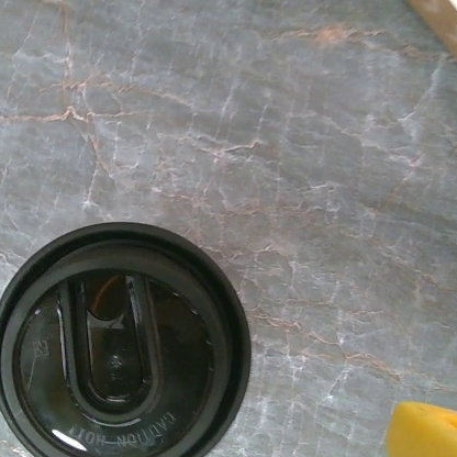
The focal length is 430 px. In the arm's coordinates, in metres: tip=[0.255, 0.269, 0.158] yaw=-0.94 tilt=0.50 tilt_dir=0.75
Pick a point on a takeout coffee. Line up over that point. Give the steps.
Takeout coffee: pixel (118, 354)
Going straight down, the gripper lands at: (188, 379)
Offset right in the picture ~ -0.022 m
Offset up in the picture ~ 0.007 m
Picture right, in the arm's axes = (cos(yaw), sin(yaw)) = (cos(-0.94), sin(-0.94)) = (0.590, -0.808)
Picture up, in the arm's axes = (-sin(yaw), cos(yaw)) = (0.808, 0.590)
Move = offset right * picture right + offset up * picture up = -0.022 * (0.590, -0.808) + 0.007 * (0.808, 0.590) = (-0.007, 0.022) m
New position = tip + move = (0.255, 0.269) + (-0.007, 0.022) = (0.248, 0.291) m
Length of the move = sqrt((-0.007)**2 + 0.022**2) = 0.023 m
Lined up before the move (within 0.02 m)? 0.023 >= 0.02, so no
